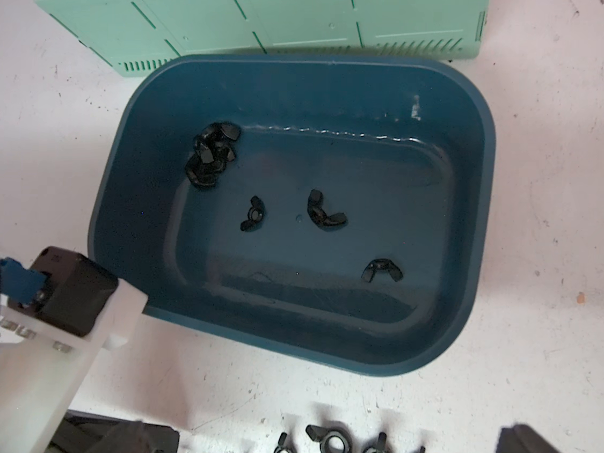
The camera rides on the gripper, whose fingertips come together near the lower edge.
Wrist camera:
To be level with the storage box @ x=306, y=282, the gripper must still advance 0.161 metres.
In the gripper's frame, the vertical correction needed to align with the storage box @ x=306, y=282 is 0.055 metres down.
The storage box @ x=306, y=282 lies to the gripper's left.
